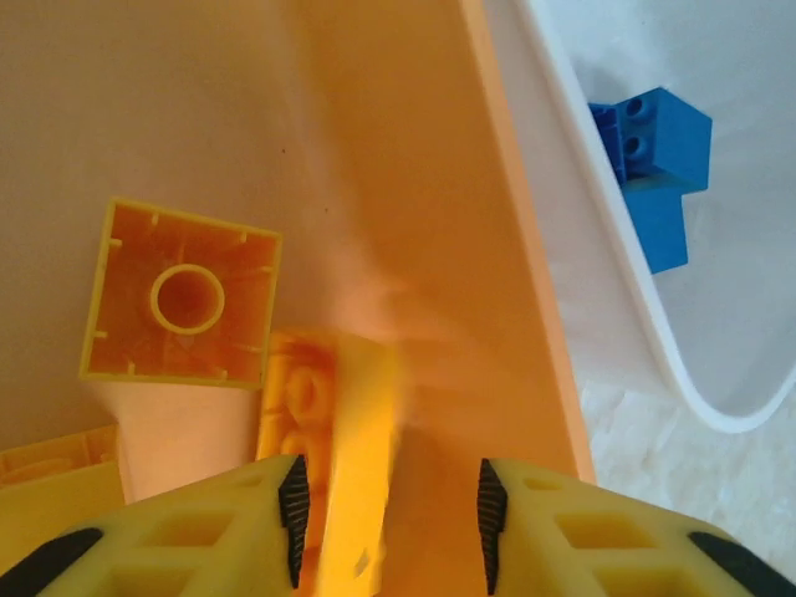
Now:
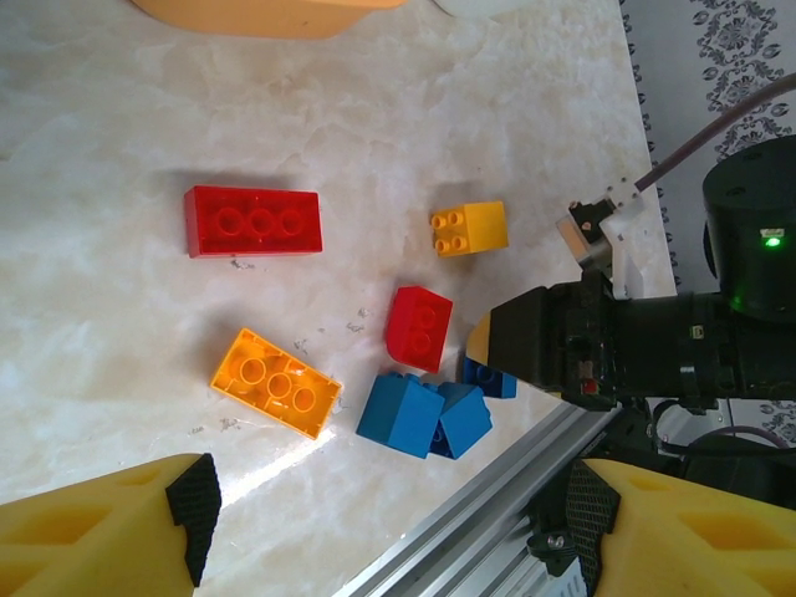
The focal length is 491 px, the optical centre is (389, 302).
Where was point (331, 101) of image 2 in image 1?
out of view
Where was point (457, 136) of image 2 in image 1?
hidden
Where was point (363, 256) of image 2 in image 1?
out of view
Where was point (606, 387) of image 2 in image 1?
out of view
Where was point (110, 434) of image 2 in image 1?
out of view
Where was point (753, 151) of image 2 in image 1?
moved
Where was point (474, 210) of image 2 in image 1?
out of view
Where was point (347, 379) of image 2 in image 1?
out of view
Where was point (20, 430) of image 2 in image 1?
out of view
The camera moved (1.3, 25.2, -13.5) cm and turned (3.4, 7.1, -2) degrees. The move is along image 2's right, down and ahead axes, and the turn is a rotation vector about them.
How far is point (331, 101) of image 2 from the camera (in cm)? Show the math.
In image 1: out of view, so can't triangulate
Depth by eye ≈ 29.2 cm
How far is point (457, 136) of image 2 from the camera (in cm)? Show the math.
In image 1: hidden, so can't triangulate
Depth by eye ≈ 35.5 cm
